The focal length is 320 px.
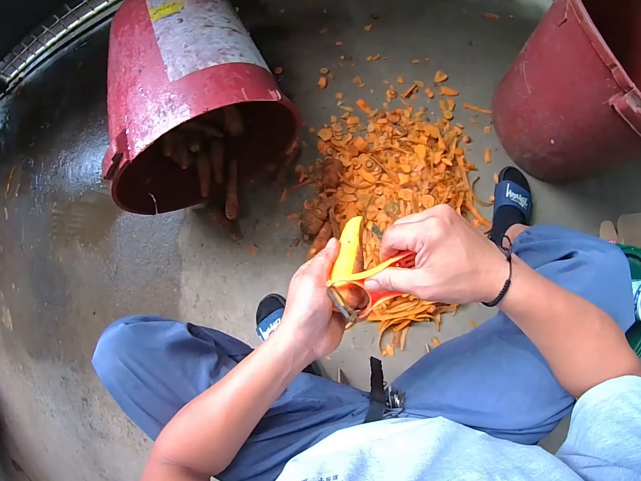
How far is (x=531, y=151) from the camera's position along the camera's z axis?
657mm

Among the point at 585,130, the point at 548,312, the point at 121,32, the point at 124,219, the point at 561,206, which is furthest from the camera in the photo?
the point at 124,219

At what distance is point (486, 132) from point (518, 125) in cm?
14.2

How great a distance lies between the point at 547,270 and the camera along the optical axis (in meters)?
0.350

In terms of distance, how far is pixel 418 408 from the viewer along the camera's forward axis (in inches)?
15.79

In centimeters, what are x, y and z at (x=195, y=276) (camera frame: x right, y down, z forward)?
(-35.3, 10.3, 86.2)

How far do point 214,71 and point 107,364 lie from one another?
1.640ft

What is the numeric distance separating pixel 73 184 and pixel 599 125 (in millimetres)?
1525

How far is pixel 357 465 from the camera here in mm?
237

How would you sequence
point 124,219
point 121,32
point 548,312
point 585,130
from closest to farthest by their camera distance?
point 548,312, point 585,130, point 121,32, point 124,219

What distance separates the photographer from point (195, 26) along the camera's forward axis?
0.517m

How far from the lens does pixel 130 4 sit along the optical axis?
0.530 meters

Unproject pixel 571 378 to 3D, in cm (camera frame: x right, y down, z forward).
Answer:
(26.8, 15.7, 24.9)

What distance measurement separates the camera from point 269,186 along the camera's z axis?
0.851 m

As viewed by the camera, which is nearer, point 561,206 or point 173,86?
point 173,86

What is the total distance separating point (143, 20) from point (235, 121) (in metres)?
0.373

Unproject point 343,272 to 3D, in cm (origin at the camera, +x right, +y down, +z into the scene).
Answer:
(2.5, 3.4, 34.5)

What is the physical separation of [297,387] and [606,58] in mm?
705

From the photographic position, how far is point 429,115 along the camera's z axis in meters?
0.799

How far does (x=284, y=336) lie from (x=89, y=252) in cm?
96.5

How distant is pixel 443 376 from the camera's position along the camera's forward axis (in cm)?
42.7

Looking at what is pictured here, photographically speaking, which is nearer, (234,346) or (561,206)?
(234,346)

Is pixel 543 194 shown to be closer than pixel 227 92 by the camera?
No
